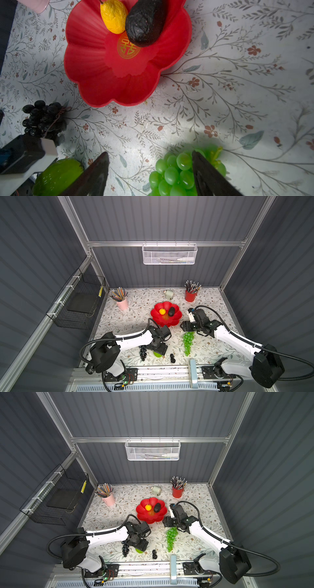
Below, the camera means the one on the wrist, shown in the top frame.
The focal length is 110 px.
Only counting the approach direction, the red fruit bowl located at <95, 81> is forward of the fingertip plane by 15 cm.
In the gripper frame, the vertical correction needed to align with the red fruit bowl located at <95, 81> is 1 cm up.
The left-right offset of the red fruit bowl located at <95, 81> with respect to the end effector is 11 cm left.
